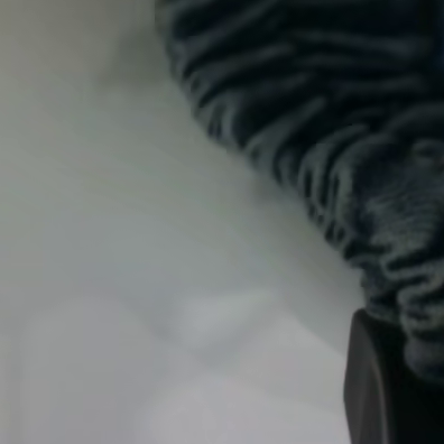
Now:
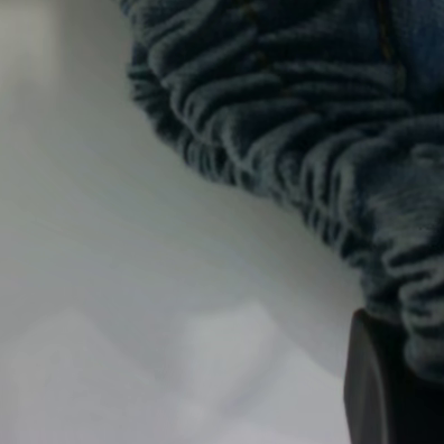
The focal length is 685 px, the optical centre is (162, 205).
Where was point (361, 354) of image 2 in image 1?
on the gripper
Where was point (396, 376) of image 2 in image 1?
on the gripper
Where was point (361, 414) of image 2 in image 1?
on the gripper
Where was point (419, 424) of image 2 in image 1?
on the gripper
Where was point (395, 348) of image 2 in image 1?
on the gripper
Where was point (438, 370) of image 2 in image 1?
on the gripper
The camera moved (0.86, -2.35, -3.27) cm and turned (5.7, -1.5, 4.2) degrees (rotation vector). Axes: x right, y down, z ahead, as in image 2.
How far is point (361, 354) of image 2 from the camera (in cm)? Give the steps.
In image 1: it moves with the camera, so can't triangulate
Estimated depth: about 11.9 cm
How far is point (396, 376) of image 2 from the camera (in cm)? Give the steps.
In image 1: it moves with the camera, so can't triangulate
Estimated depth: about 10.3 cm
